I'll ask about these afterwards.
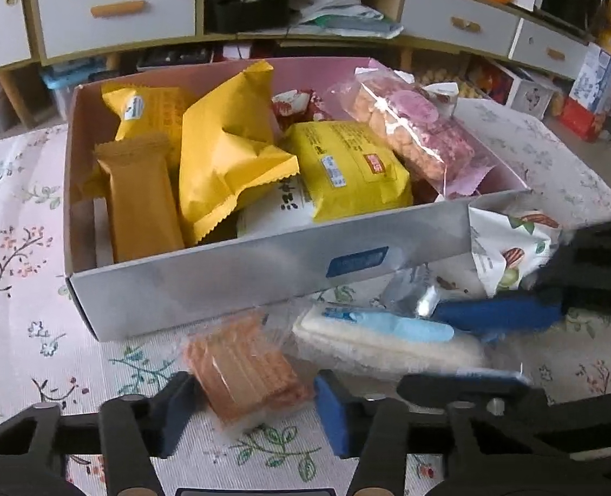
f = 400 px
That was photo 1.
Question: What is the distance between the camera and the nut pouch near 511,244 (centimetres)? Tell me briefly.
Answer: Close to 19.1 cm.

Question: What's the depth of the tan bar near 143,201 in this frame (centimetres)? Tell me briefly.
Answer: Around 18.6 cm.

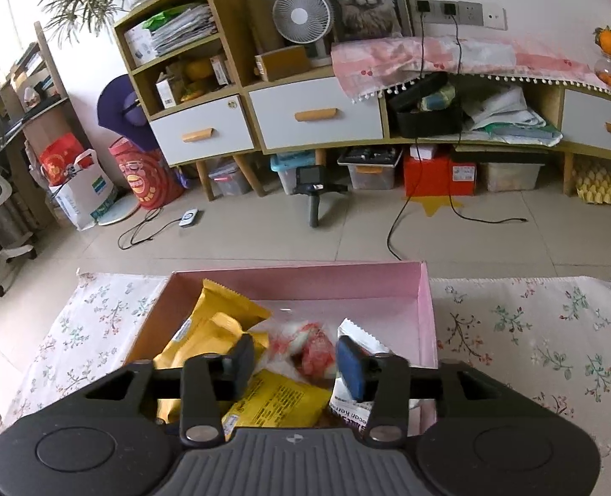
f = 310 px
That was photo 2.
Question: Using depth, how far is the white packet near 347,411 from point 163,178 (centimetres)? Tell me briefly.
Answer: About 127.9 cm apart.

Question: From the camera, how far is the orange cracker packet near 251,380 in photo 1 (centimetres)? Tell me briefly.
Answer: Roughly 13.7 cm.

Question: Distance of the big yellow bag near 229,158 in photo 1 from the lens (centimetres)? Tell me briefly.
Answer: Maybe 17.9 cm.

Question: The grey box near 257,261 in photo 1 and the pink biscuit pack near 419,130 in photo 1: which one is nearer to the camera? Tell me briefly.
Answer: Pretty sure it's the grey box.

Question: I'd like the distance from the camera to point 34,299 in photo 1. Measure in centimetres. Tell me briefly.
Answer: That's 17.1 cm.

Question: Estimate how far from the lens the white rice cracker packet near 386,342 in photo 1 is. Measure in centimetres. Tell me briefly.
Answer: 15.1 cm.

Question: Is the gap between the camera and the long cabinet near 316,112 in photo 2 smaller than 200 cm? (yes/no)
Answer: Yes

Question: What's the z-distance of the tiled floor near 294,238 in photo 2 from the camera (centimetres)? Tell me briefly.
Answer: Somewhere near 91.3 cm.

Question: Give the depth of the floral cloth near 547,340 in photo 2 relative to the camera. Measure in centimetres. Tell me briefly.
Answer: Estimated at 20.3 cm.

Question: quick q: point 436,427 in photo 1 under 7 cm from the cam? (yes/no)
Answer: No

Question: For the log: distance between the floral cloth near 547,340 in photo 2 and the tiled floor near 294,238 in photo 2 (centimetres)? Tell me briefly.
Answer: 75.7 cm

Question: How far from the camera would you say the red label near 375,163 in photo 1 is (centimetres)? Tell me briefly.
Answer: Maybe 19.8 cm.

